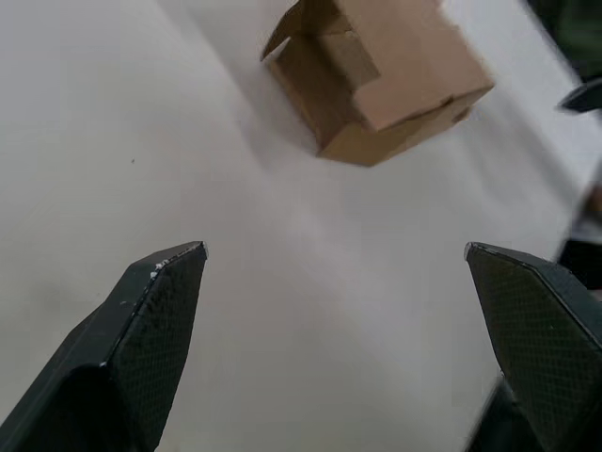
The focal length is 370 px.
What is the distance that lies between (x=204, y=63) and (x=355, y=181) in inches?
4.30

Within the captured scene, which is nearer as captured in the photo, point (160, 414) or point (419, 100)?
point (160, 414)

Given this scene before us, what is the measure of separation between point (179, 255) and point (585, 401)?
7.9 cm

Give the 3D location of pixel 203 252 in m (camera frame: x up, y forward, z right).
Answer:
(-0.008, 0.098, -0.026)

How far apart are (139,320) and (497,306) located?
76 mm

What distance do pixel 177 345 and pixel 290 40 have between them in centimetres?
19.6

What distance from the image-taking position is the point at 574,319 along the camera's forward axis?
0.197ft

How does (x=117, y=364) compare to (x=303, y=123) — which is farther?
(x=303, y=123)

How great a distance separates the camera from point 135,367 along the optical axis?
61 mm

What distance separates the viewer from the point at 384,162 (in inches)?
9.71

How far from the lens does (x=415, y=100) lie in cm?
17.6

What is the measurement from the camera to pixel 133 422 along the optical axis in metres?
0.060

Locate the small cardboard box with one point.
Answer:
(381, 75)

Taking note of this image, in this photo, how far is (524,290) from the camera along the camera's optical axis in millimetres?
74

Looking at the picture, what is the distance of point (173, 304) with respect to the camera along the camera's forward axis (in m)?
0.075

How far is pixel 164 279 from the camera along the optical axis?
0.071 metres

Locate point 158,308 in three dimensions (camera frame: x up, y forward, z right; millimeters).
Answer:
(-15, 68, -26)
